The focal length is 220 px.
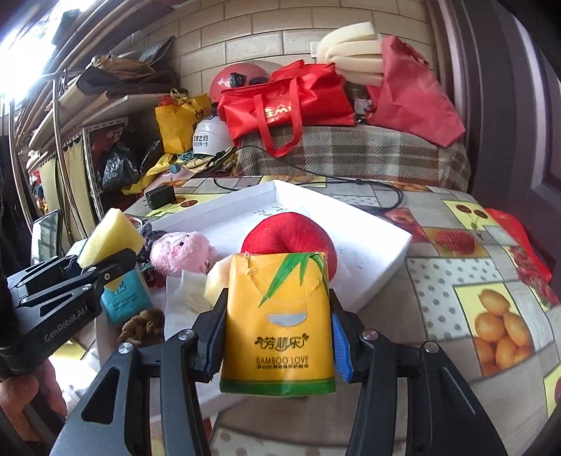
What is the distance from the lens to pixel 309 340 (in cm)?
8.3

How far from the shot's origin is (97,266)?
0.379 ft

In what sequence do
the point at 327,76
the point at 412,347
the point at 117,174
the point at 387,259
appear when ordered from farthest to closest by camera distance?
the point at 117,174
the point at 327,76
the point at 387,259
the point at 412,347

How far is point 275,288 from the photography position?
99 millimetres

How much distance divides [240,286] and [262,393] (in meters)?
0.051

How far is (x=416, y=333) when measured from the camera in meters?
0.148

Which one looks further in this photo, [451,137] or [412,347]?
[451,137]

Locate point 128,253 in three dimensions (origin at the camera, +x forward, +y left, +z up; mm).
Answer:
(143, 120, -13)

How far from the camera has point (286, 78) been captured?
48.9 centimetres

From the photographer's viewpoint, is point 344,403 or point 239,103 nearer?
point 344,403

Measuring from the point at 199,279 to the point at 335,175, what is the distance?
529mm

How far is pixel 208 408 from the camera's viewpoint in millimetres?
96

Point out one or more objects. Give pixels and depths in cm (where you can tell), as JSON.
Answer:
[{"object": "red plush", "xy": [291, 235], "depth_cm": 15.7}, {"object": "yellow tissue pack", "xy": [279, 323], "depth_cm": 8.8}, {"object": "fruit-print cloth", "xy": [491, 316]}, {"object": "pink plush pig", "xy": [182, 251], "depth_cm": 20.0}]

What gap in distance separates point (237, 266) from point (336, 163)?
0.550 metres

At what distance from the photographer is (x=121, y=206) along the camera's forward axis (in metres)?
0.893

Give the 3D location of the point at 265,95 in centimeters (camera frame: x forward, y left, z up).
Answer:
(53.7, 3.8, 41.8)

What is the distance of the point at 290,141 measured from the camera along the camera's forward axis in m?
0.559

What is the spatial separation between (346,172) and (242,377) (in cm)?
59.7
